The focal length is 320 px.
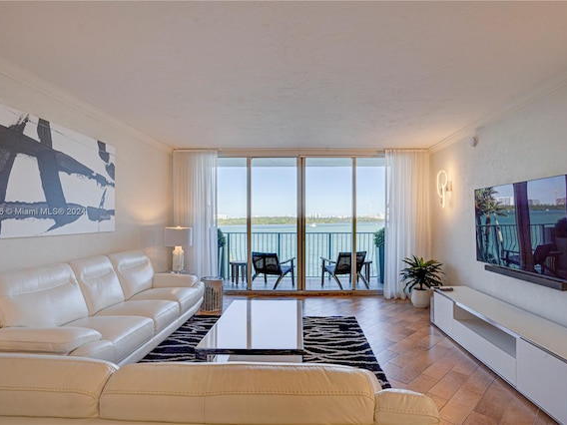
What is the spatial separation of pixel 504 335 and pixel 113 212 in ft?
13.8

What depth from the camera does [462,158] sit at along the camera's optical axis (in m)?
4.28

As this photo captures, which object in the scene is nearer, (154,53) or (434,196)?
(154,53)

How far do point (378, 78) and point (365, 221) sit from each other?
131 inches

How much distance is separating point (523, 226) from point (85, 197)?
13.5ft

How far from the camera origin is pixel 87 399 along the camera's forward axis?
2.94 ft

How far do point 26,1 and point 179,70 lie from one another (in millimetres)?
959

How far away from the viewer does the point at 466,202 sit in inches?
164

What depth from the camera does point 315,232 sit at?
595cm

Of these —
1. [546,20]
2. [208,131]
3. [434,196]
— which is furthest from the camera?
[434,196]

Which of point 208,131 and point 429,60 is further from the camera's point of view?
point 208,131

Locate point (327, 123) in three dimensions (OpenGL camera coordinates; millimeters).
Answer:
(525, 1061, -3864)

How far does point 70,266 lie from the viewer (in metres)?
2.85

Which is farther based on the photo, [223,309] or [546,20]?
[223,309]

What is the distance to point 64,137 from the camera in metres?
2.98

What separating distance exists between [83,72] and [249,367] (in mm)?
2605

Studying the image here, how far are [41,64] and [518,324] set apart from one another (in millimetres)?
4173

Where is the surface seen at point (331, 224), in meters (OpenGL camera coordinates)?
(0.84, -0.22, -5.70)

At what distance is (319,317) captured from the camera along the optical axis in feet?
13.8

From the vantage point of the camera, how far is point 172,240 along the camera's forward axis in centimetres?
448

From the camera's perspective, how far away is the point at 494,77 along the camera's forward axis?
2.59m

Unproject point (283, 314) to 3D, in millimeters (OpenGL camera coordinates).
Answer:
(-7, -998, -3167)

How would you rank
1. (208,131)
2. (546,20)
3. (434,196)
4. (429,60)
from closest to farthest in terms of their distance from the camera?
(546,20)
(429,60)
(208,131)
(434,196)
